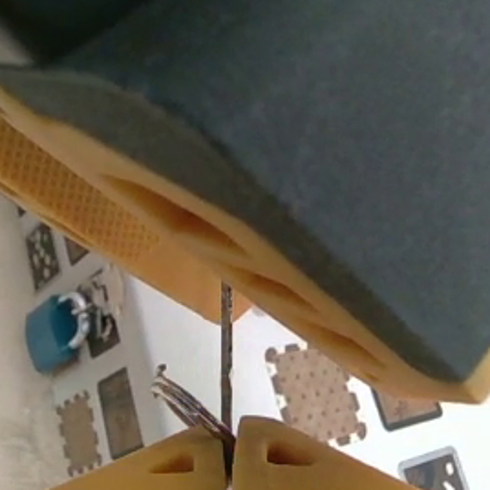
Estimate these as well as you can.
How far into the scene is the padlock near (59, 322), counting from the camera (cm)?
=> 27.5 centimetres.
Tell me the width of the padlock near (59, 322) in the real world. I need it in cm.
=> 2.3 centimetres.
